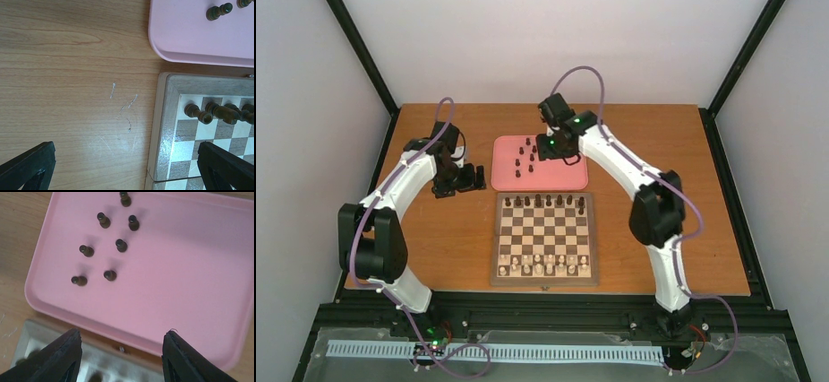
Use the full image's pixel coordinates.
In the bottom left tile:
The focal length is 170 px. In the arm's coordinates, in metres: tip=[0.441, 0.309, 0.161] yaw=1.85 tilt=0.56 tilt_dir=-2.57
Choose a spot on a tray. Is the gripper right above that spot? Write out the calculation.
Tray: pixel (189, 263)
Spot straight below the gripper: (141, 312)
Offset right in the picture ≈ 0.064 m
Offset up in the picture ≈ 0.067 m
Picture right, in the arm's axes = (cos(yaw), sin(yaw)) = (cos(1.85), sin(1.85)) = (-0.276, 0.961)
Picture up, in the arm's axes = (-sin(yaw), cos(yaw)) = (-0.961, -0.276)
Move = offset right × picture right + offset up × picture up = 0.064 × (-0.276, 0.961) + 0.067 × (-0.961, -0.276) = (-0.082, 0.043) m
Goal = tip + move = (0.441, 0.309) + (-0.082, 0.043) = (0.359, 0.352) m
Distance to move = √((-0.082)² + 0.043²) = 0.093 m
Lined up (within 0.02 m)? 0.093 ≥ 0.02, so no
